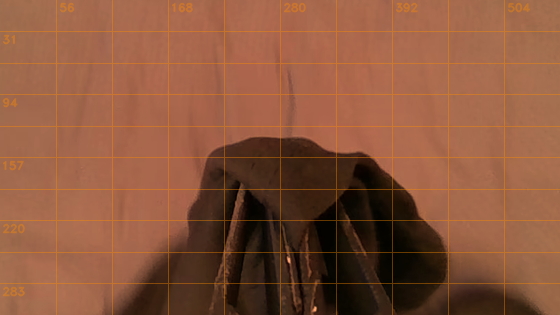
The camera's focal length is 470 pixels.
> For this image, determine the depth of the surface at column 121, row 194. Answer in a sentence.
Measured from the camera, the surface at column 121, row 194 is 16.4 inches away.
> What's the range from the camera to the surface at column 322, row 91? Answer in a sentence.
The camera depth at the surface at column 322, row 91 is 17.0 inches.
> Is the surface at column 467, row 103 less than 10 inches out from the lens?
No
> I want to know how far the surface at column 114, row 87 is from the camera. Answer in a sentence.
The depth of the surface at column 114, row 87 is 17.3 inches.
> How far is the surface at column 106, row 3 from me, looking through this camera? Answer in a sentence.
The surface at column 106, row 3 is at a depth of 18.1 inches.
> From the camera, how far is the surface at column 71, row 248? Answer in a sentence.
In camera coordinates, the surface at column 71, row 248 has a depth of 16.1 inches.
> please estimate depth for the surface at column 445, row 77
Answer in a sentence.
By my estimate, the surface at column 445, row 77 is 16.9 inches from the camera.
